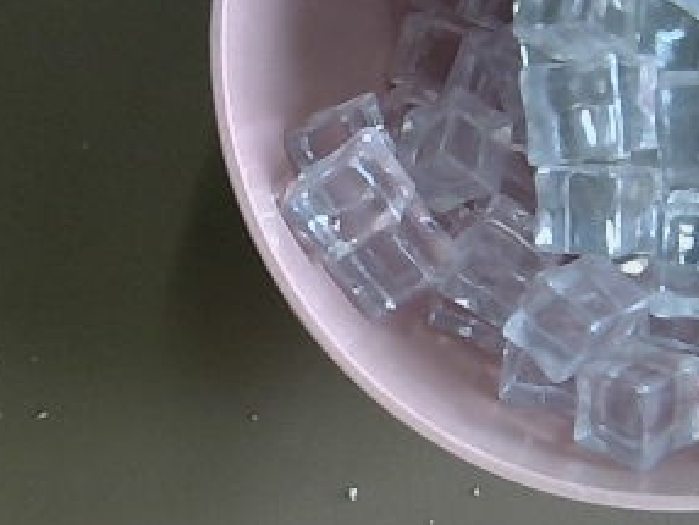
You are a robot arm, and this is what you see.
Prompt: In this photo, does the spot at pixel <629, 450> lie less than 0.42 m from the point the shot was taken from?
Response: yes

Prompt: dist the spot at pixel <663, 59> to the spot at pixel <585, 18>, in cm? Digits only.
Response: 2.0

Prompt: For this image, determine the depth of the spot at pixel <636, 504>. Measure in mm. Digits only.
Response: 249

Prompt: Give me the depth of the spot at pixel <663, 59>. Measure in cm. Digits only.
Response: 26.0

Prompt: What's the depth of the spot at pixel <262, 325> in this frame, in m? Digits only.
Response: 0.347

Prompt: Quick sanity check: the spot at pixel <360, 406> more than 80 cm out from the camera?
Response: no

